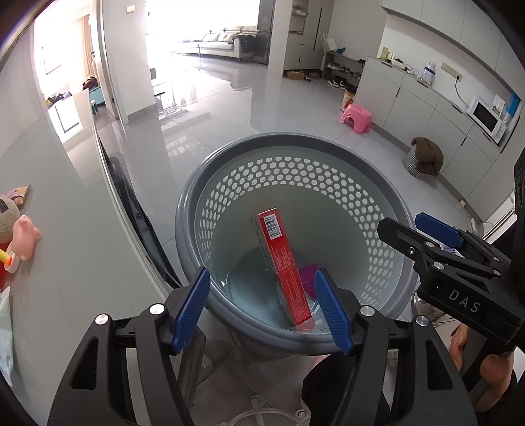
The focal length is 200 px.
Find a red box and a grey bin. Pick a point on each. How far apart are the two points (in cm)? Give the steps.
Red box: at (281, 261), depth ≈ 30.8 cm
Grey bin: at (330, 197), depth ≈ 31.0 cm
Gap across the image ≈ 12.8 cm
Depth gap = 31.0 - 30.8 = 0.2 cm
Straight-line distance = √(gap across the image² + depth gap²) = √(12.8² + 0.2²) = 12.8 cm
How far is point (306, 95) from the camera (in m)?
2.264
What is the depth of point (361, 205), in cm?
27.5
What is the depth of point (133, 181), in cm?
115.6
